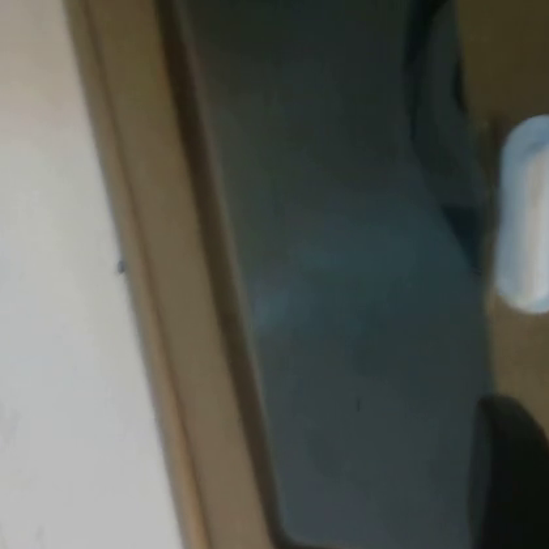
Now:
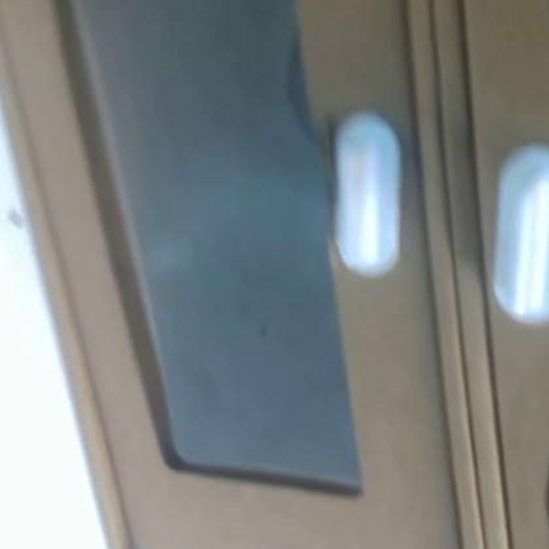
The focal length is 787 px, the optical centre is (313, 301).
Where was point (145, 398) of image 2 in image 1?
[264, 464]
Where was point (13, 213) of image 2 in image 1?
[119, 264]
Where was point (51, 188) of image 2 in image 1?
[160, 236]
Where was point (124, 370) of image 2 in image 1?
[240, 433]
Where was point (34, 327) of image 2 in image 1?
[142, 387]
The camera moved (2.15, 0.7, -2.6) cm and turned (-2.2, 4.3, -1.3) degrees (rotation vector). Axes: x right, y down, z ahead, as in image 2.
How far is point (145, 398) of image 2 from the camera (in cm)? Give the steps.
Match in image 1: (264, 464)
Lens distortion: small
With the camera's turn undone = (264, 464) rotated by (2.2, -4.3, 1.3) degrees = (202, 432)
Shift in x = 202 − 145 = 57 px
Pixels from centre = 202 − 313 = -111 px
Depth = (focal length × move right − pixels from centre × move ahead) ÷ shift = (787 × 2.15 − (-111) × (-2.6)) ÷ 57 = (1692.05 − 288.6) ÷ 57 = 1403.45 ÷ 57 = 24.6 cm
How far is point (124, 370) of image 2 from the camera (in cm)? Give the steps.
Match in image 1: (240, 433)
Lens distortion: small
With the camera's turn undone = (240, 433) rotated by (2.2, -4.3, 1.3) degrees = (178, 401)
Shift in x = 178 − 124 = 54 px
Pixels from centre = 178 − 313 = -135 px
Depth = (focal length × move right − pixels from centre × move ahead) ÷ shift = (787 × 2.15 − (-135) × (-2.6)) ÷ 54 = (1692.05 − 351) ÷ 54 = 1341.05 ÷ 54 = 24.8 cm
